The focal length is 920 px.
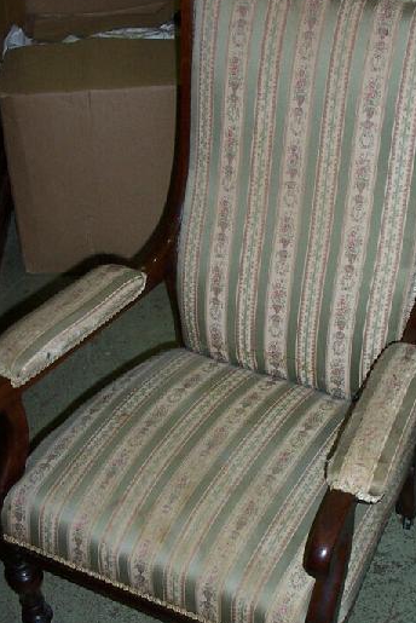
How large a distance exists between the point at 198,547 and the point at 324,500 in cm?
24

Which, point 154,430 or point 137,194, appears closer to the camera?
point 154,430

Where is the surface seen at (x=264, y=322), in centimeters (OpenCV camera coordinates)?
(10, 2, 163)

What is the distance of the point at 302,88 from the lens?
4.80 ft

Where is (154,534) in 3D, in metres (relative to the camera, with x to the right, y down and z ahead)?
(-0.08, 0.34, 1.40)

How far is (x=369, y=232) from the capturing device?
149cm

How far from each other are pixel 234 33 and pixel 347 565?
85 cm

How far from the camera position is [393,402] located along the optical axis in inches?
51.8

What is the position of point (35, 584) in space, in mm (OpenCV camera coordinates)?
(-311, 494, 1675)

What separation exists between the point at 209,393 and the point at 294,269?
0.27m

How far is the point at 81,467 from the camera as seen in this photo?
59.2 inches

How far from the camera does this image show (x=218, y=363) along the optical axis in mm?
1717

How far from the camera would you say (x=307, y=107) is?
1.47 m

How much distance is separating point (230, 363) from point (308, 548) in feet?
1.86

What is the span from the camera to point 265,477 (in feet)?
4.74

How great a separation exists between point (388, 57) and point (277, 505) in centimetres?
70

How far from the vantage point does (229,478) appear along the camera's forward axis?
145 centimetres

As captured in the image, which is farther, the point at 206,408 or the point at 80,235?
the point at 80,235

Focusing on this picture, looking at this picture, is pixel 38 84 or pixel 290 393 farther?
pixel 38 84

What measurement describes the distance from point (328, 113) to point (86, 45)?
1337 mm

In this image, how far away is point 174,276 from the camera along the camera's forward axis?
1.73 m
